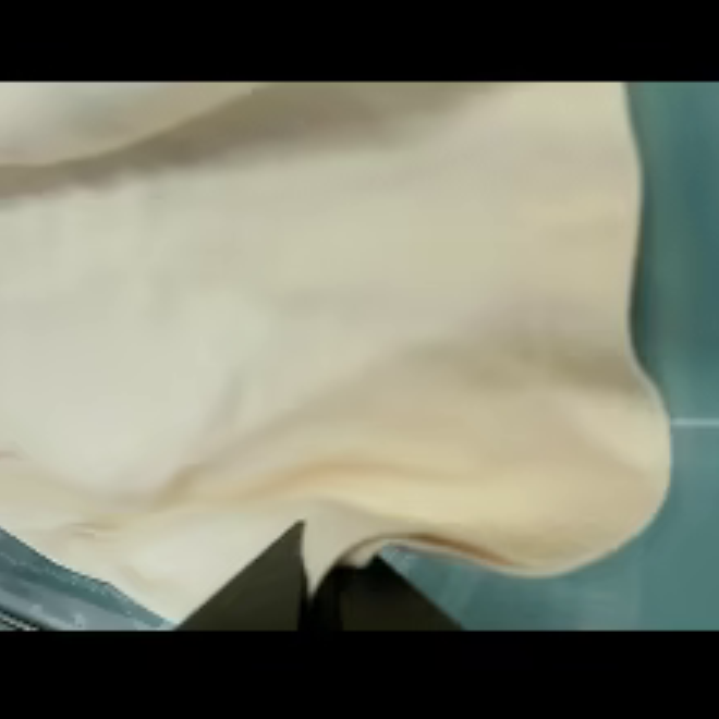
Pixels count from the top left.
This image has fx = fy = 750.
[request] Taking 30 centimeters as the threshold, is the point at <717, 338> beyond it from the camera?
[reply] nope
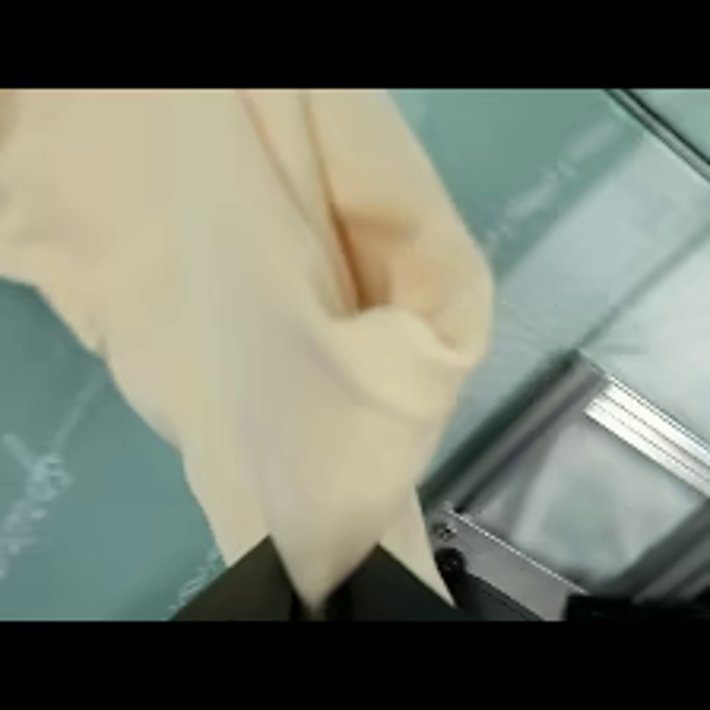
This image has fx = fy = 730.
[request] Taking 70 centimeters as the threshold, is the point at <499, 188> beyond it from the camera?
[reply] nope
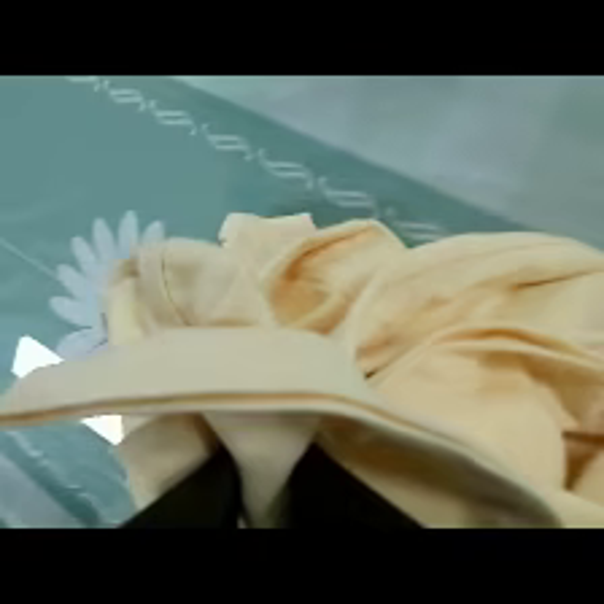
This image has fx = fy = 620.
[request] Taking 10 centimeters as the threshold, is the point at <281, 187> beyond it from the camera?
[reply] yep
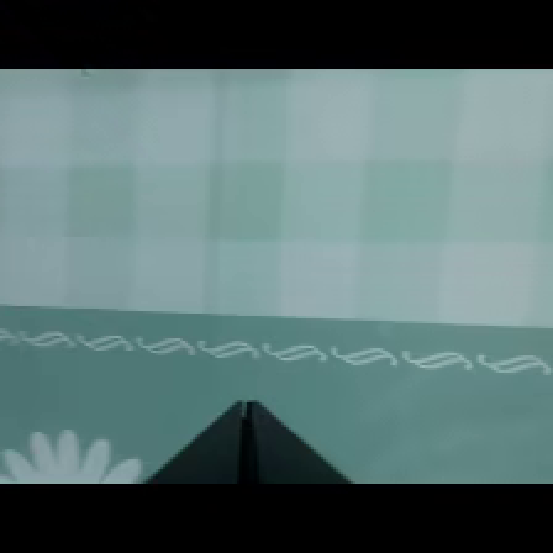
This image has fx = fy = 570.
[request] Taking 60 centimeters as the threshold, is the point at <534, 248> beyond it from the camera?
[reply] nope
